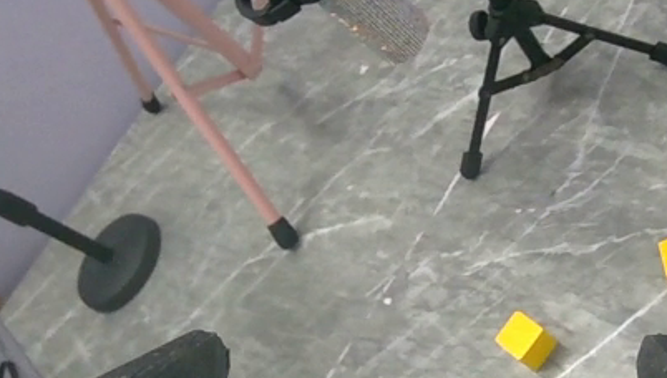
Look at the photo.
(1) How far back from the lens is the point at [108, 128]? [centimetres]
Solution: 97.2
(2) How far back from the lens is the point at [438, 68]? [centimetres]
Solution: 64.7
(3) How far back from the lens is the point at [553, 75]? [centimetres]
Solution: 56.0
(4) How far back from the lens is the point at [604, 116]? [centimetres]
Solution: 50.9
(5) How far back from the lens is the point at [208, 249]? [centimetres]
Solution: 72.4
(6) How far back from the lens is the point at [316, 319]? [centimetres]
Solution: 58.8
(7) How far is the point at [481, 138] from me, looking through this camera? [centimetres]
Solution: 57.3
